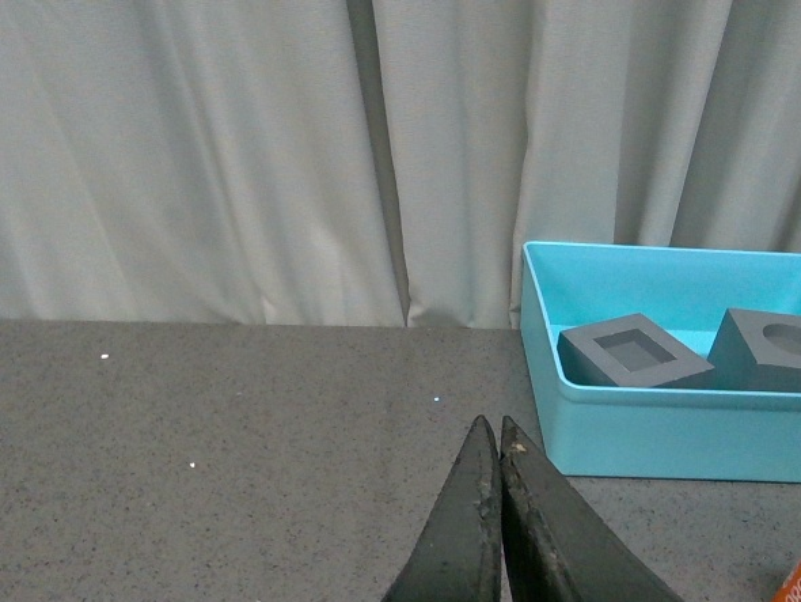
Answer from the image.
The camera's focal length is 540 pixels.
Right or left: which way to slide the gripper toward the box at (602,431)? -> For alignment with the box at (602,431), the direction of travel is right.
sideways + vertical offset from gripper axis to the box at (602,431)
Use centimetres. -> Aligning the claw with the box at (602,431) in gripper coordinates takes 11.5 cm to the right and 19.6 cm down.
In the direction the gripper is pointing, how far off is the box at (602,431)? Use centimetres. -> For the fingertips to be even with the box at (602,431), the arm must advance 23.4 cm.
